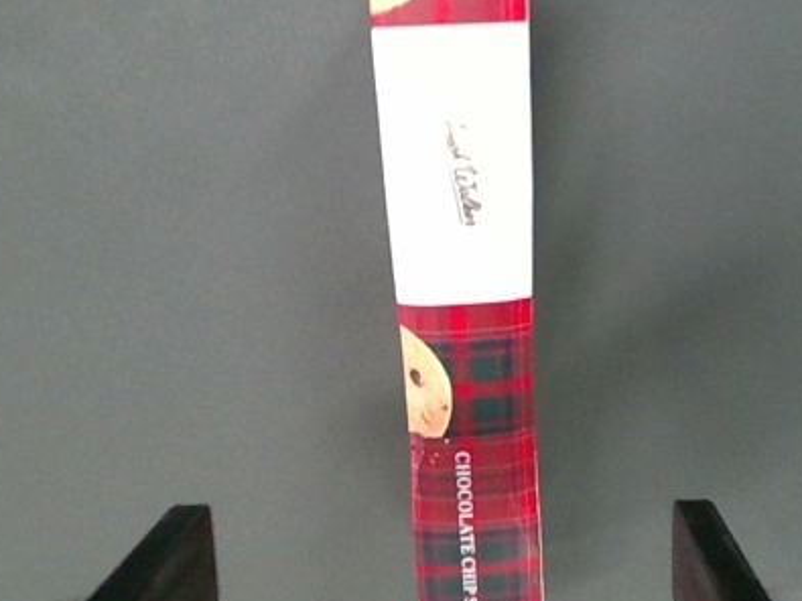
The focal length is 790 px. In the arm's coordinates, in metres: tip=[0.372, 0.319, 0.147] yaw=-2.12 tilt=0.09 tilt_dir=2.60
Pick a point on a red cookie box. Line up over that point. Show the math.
Red cookie box: pixel (459, 303)
Spot straight below the gripper: (451, 378)
Error right in the picture ≈ 0.003 m
Error up in the picture ≈ 0.022 m
Picture right, in the arm's axes = (cos(yaw), sin(yaw)) = (cos(-2.12), sin(-2.12)) = (-0.522, -0.853)
Picture up, in the arm's axes = (-sin(yaw), cos(yaw)) = (0.853, -0.522)
Move = error right · picture right + error up · picture up = 0.003 · (-0.522, -0.853) + 0.022 · (0.853, -0.522) = (0.017, -0.014) m
Goal = tip + move = (0.372, 0.319) + (0.017, -0.014) = (0.389, 0.305) m
Length of the move = √(0.017² + (-0.014)²) = 0.022 m
Lined up to begin with (within 0.02 m)? 0.022 ≥ 0.02, so no
